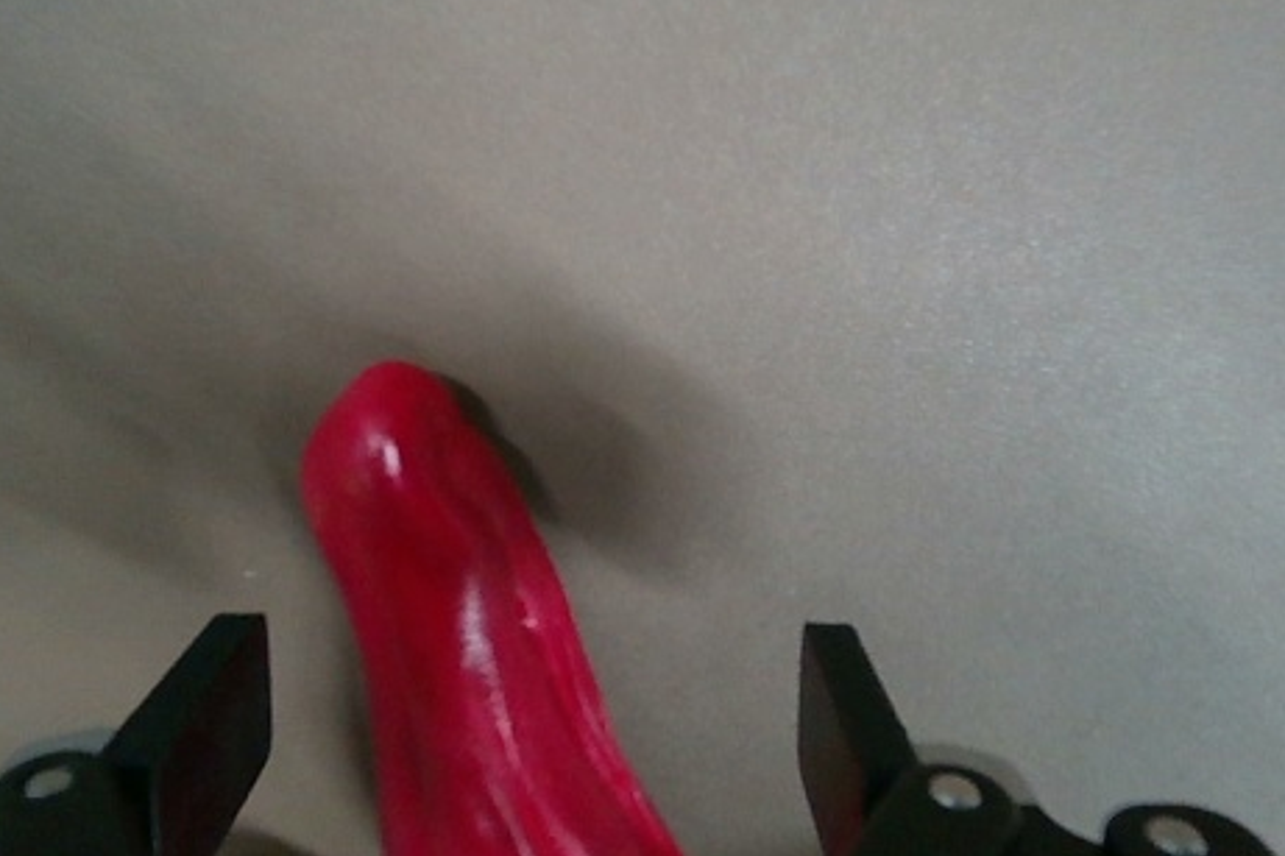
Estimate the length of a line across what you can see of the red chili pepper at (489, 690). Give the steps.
True span ≈ 3.4 cm
Edge pixels: (374, 748), (581, 645)
Span in pixels = √((581 − 374)² + (748 − 645)²) = 231 px
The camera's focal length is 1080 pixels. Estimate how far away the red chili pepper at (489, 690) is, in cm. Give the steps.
Depth = focal length × true span ÷ span in pixels = 1080 × 3.4 ÷ 231 = 15.9 cm
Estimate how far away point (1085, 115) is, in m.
0.167
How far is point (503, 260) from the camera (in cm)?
16.6
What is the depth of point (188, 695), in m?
0.129
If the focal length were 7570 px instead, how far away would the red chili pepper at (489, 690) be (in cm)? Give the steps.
Depth = focal length × true span ÷ span in pixels = 7570 × 3.4 ÷ 231 = 111.4 cm
